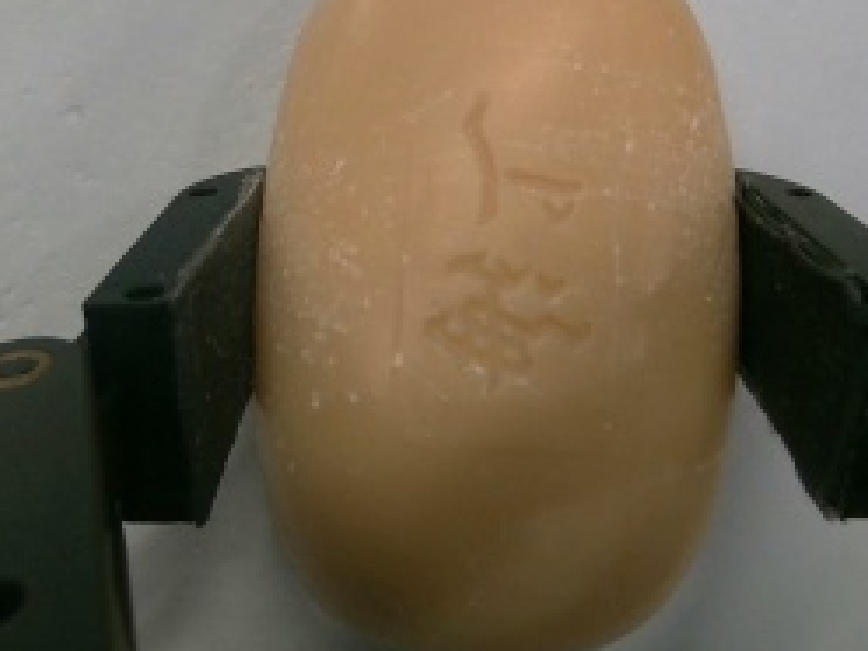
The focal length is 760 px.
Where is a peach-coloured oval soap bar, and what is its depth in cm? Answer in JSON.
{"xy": [498, 246], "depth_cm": 7.5}
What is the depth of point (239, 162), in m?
0.110
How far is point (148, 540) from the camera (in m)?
0.102
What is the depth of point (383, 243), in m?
0.077
